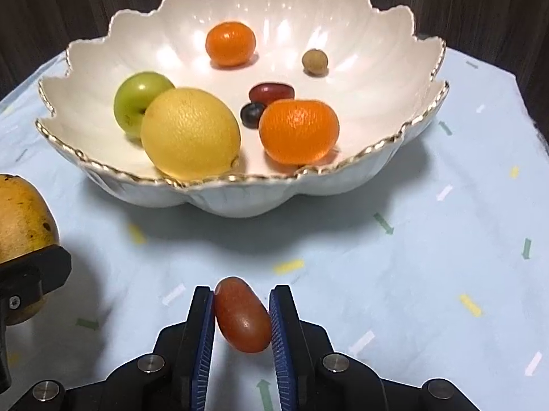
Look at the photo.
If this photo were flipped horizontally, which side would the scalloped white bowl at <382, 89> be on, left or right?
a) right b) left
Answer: b
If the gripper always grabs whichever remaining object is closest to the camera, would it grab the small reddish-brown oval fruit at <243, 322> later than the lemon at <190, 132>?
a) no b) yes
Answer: a
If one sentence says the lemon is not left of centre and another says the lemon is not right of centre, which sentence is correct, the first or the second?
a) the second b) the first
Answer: a
